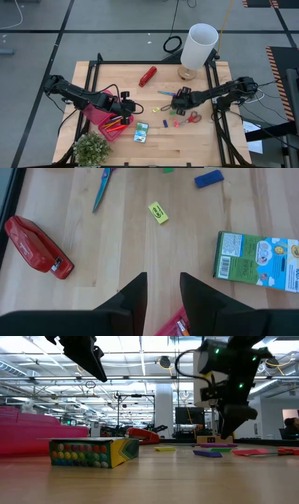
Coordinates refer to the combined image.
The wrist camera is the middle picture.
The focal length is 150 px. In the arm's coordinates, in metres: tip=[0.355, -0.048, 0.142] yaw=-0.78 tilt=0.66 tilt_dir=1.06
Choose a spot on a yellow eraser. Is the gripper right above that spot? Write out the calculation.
Yellow eraser: pixel (158, 213)
Going straight down, the gripper lands at: (175, 289)
Error right in the picture ≈ -0.024 m
Error up in the picture ≈ 0.139 m
Picture right, in the arm's axes = (cos(yaw), sin(yaw)) = (cos(-0.78), sin(-0.78)) = (0.711, -0.703)
Picture up, in the arm's axes = (-sin(yaw), cos(yaw)) = (0.703, 0.711)
Move = error right × picture right + error up × picture up = -0.024 × (0.711, -0.703) + 0.139 × (0.703, 0.711) = (0.081, 0.116) m
Goal = tip + move = (0.355, -0.048) + (0.081, 0.116) = (0.436, 0.068) m
Distance to move = √(0.081² + 0.116²) = 0.141 m
Lined up (within 0.02 m)? 0.141 ≥ 0.02, so no
